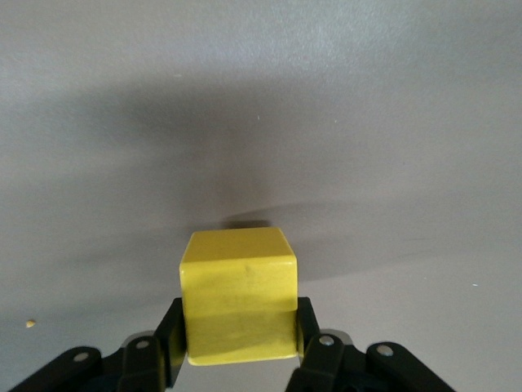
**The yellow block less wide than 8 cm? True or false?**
True.

